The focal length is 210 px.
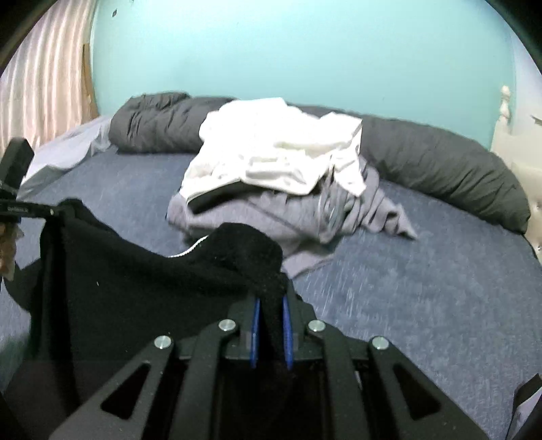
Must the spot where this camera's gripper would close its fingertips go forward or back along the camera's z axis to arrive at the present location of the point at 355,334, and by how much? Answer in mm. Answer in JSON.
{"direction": "forward", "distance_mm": 93}

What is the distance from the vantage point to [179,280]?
4.89 inches

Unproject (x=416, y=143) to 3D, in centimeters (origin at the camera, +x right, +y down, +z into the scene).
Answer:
(41.4, -25.2, 44.2)

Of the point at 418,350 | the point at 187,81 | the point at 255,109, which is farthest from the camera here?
the point at 187,81

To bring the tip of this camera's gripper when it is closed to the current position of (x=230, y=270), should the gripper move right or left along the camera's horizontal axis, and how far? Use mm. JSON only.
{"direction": "left", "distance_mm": 27}

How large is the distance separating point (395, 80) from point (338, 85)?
0.258 meters

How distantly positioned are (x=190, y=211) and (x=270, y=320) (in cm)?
22.5

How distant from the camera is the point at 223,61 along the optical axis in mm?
740

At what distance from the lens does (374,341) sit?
63 mm

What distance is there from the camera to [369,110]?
27.46 inches

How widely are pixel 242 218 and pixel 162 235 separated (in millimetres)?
175

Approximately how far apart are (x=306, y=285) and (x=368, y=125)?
0.494 metres

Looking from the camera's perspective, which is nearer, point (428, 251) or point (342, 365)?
point (342, 365)

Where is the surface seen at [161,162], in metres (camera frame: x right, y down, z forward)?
(-0.374, -0.241, 0.617)

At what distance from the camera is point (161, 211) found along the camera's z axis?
1.312 feet

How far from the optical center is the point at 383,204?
369mm

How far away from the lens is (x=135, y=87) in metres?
0.915

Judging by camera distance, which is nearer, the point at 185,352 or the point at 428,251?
the point at 185,352

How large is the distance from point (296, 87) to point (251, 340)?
0.960m

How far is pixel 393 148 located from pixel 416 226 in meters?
0.229

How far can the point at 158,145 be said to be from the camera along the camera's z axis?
64.4 centimetres

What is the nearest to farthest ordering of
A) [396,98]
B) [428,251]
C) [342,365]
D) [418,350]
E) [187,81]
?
1. [342,365]
2. [418,350]
3. [428,251]
4. [396,98]
5. [187,81]

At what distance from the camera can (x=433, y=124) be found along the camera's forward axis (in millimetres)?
604

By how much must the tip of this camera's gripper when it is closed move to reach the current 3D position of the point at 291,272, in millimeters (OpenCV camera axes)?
(30, 22, 169)

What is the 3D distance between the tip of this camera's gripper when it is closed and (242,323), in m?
0.051

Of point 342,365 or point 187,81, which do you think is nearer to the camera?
point 342,365

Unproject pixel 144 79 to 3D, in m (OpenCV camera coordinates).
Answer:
(-0.799, -0.976, 0.869)
